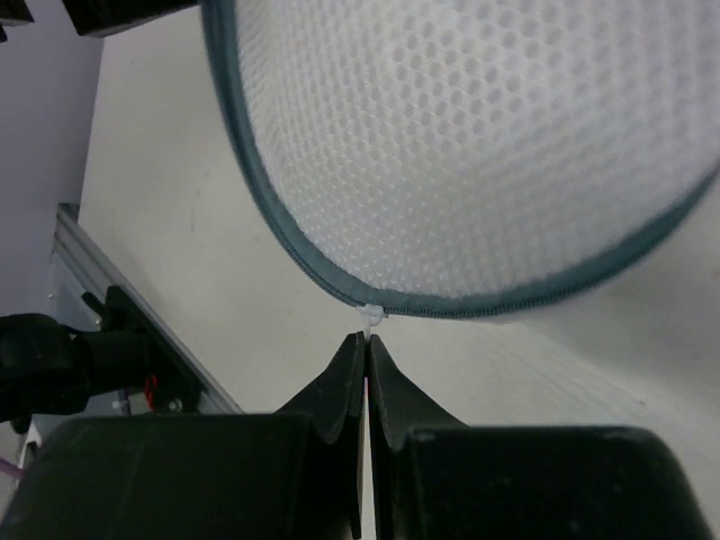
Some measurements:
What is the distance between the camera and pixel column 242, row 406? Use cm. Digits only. 39.6
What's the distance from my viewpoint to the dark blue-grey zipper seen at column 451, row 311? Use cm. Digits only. 12.7
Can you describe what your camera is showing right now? My dark gripper fingers are at a small pale pull tab on the blue-grey zipper edging a white textured mesh item, above a pale flat surface with some black equipment at the left.
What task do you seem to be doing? I seem to be pulling a zipper on a white mesh item.
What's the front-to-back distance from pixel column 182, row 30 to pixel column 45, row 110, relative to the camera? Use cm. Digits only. 13.4
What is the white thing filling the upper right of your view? A mesh item with a zipper, possibly a bag
